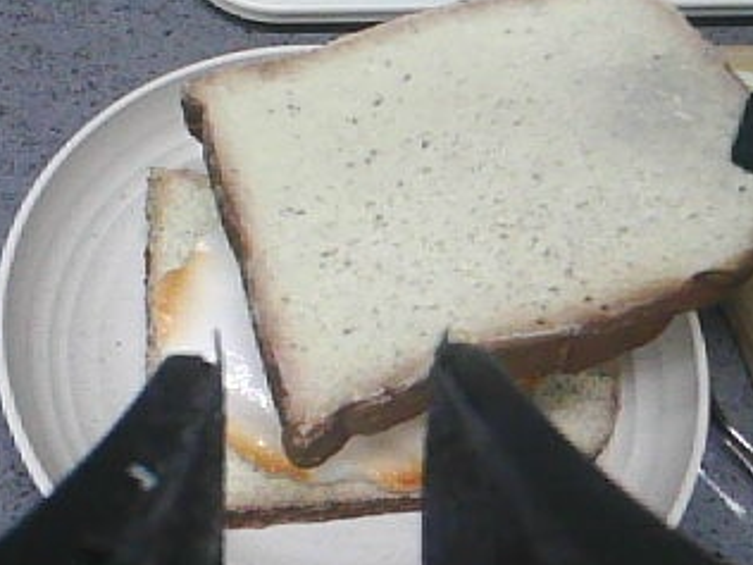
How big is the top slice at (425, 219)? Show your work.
True span ≈ 13.3 cm
Edge pixels: (243, 274), (736, 126)
Span in pixels = √((736 - 243)² + (274 - 126)²) = 515 px
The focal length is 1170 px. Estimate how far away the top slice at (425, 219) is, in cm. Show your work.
Distance from the camera = focal length · true span / span in pixels = 1170 · 13.3 / 515 = 30.2 cm
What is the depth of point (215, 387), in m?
0.11
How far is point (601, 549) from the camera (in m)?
0.08
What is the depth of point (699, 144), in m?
0.30
